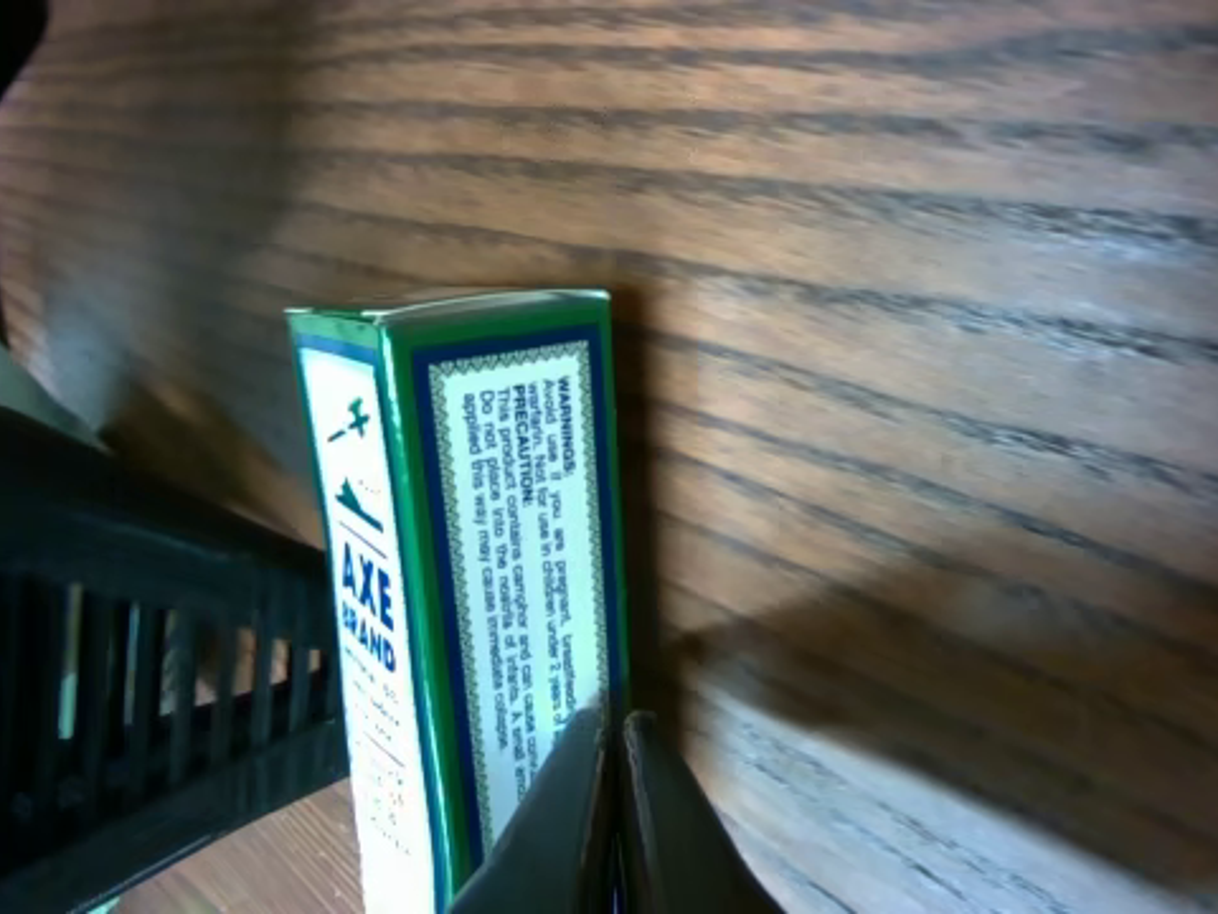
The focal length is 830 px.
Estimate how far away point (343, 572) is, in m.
0.098
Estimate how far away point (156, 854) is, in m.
0.101
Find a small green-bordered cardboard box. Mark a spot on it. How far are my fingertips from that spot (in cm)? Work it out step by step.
Where the fingertips would meet: at (607, 756), depth: about 9.5 cm
Small green-bordered cardboard box: at (455, 382), depth: about 8.1 cm
Forward = object depth - fingertip depth = 8.1 - 9.5 = -1.4 cm
Right of the fingertips: about -1.5 cm
Down from the fingertips: about -4.2 cm
Distance = sqrt(forward^2 + right^2 + down^2) = sqrt((-1.4)^2 + (-1.5)^2 + (-4.2)^2) = 4.7 cm
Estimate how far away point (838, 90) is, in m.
0.076
